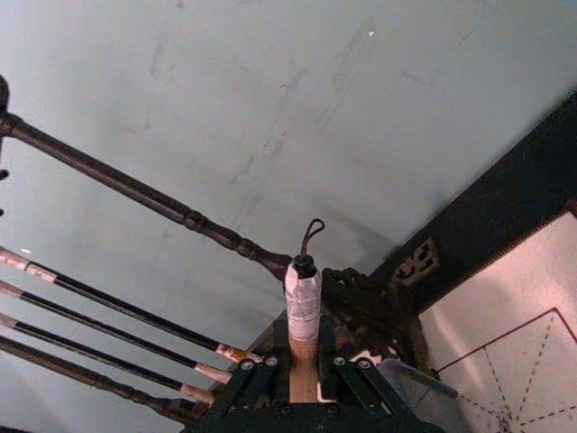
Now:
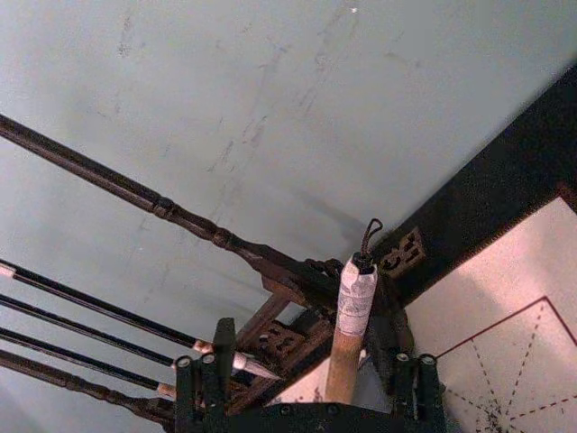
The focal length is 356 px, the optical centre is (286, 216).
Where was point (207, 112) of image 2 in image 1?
[231, 128]
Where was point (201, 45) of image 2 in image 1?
[226, 67]
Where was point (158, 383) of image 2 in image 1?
[181, 384]
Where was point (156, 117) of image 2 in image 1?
[182, 133]
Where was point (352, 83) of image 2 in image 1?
[369, 100]
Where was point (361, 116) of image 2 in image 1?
[376, 131]
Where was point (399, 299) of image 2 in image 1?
[414, 307]
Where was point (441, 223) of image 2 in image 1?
[455, 234]
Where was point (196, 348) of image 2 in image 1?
[219, 351]
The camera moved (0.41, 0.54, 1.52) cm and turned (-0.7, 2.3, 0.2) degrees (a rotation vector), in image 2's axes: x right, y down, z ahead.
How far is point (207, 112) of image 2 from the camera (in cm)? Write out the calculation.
Match in image 1: (231, 128)
Lens distortion: small
Without the rotation = (231, 128) rotated by (0.7, -2.3, -0.2) degrees = (216, 123)
Parallax in y = 123 - 112 = 11 px
Pixels from centre = 123 - 216 = -93 px
Depth = (focal length * move down - pixels from centre * move ahead) / parallax = (356 * 0.54 - (-93) * 1.52) / 11 = (192.24 - (-141.36)) / 11 = 333.6 / 11 = 30.3 cm
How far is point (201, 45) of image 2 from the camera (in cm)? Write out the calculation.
Match in image 1: (226, 67)
Lens distortion: small
Without the rotation = (226, 67) rotated by (0.7, -2.3, -0.2) degrees = (210, 61)
Parallax in y = 61 - 45 = 16 px
Pixels from centre = 61 - 216 = -155 px
Depth = (focal length * move down - pixels from centre * move ahead) / parallax = (356 * 0.54 - (-155) * 1.52) / 16 = (192.24 - (-235.6)) / 16 = 427.84 / 16 = 26.7 cm
